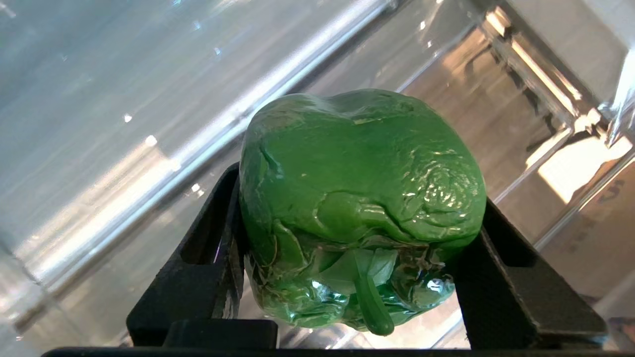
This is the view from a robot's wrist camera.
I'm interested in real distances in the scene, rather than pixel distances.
- The spot at pixel column 455, row 222 is how far from the spot at pixel column 499, row 294?
- About 1.8 centimeters.
- The spot at pixel column 482, row 262 is how far from the spot at pixel column 174, row 286?
- About 7.2 centimeters.
- is the spot at pixel column 487, row 303 closer than 3 centimeters to the camera
- No.
- Tell me how far into the scene the spot at pixel column 455, row 222 sits, measured from the camera.
- About 7.5 centimeters.
- How far does the camera sit from the spot at pixel column 499, row 294?
- About 7.2 centimeters.
- So how far away from us is the spot at pixel column 482, row 262 in this picture?
- About 7.8 centimeters.
